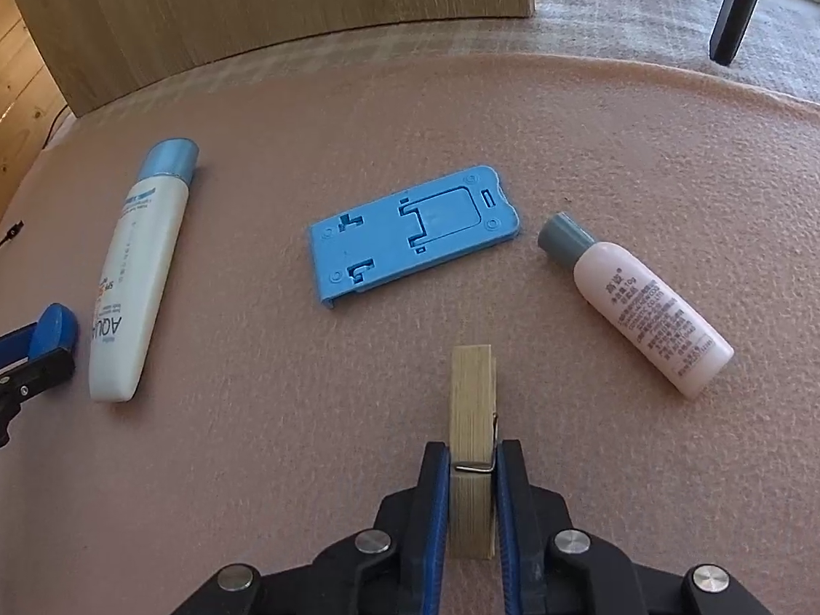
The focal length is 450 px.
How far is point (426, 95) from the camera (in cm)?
19.9
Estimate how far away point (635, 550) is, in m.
0.116
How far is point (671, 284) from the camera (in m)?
0.143
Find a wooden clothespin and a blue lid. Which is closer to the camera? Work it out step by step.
Wooden clothespin: pixel (475, 372), depth ≈ 12.2 cm
Blue lid: pixel (172, 158), depth ≈ 18.8 cm
Depths: 12.2 < 18.8
Closer to the camera: wooden clothespin
